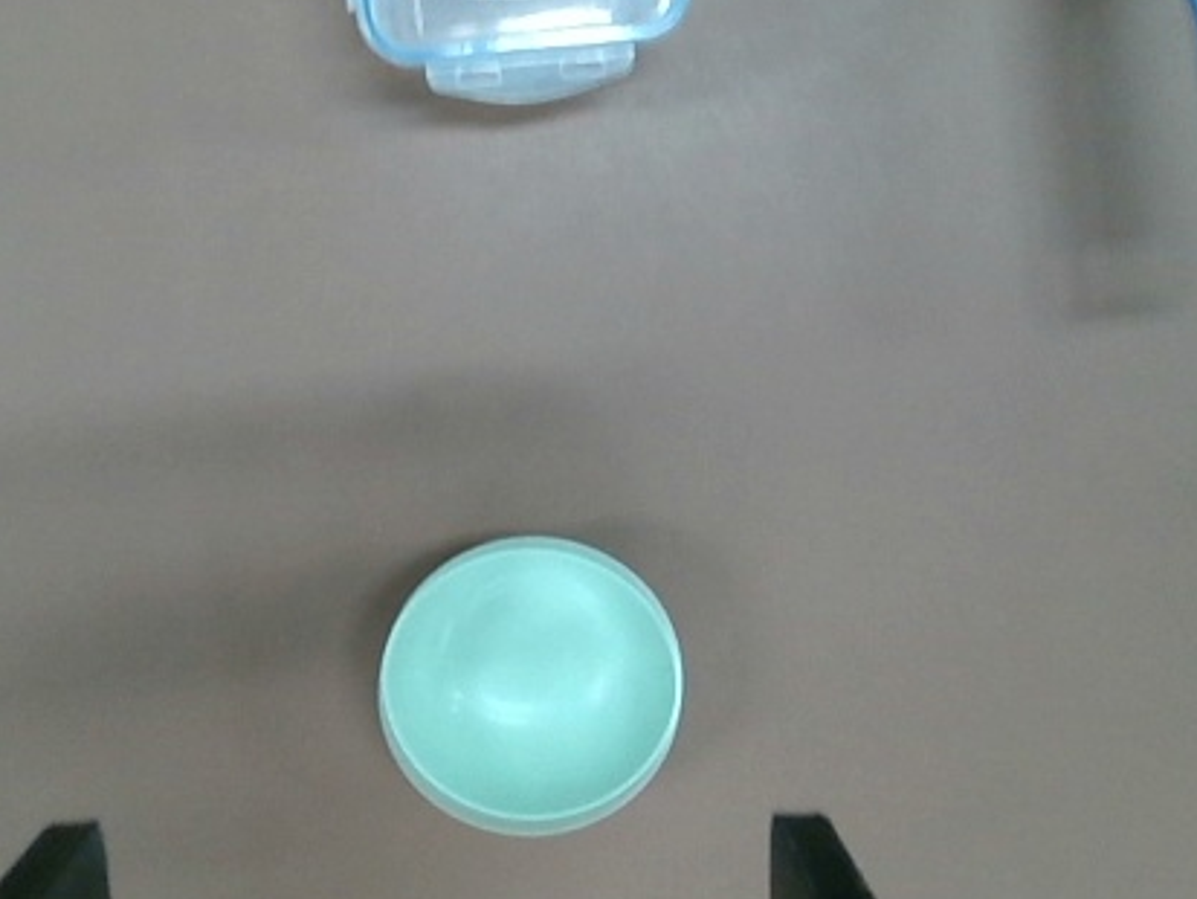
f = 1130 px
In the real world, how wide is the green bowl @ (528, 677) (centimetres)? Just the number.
14.0

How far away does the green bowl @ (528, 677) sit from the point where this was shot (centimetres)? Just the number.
54.5

